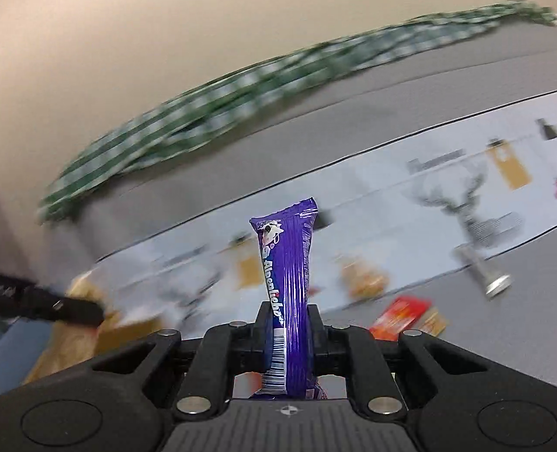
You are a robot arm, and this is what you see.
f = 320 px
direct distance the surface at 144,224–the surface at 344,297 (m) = 0.475
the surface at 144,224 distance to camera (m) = 0.712
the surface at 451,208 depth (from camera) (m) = 0.554
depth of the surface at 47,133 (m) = 0.815
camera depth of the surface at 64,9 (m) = 0.681
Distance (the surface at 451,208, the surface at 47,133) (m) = 1.128
